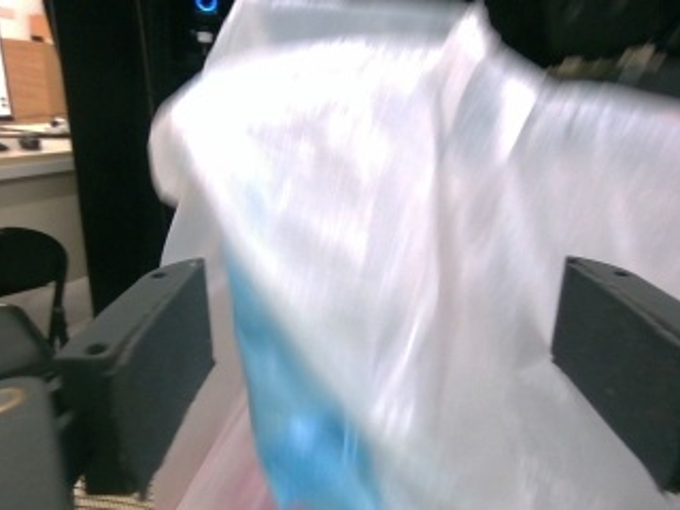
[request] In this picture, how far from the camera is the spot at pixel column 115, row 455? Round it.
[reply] 8cm.
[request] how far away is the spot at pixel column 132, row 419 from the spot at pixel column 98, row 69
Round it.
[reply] 156cm.
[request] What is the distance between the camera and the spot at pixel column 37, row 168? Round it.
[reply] 153cm.
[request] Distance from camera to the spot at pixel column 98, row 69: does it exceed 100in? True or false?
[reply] False.
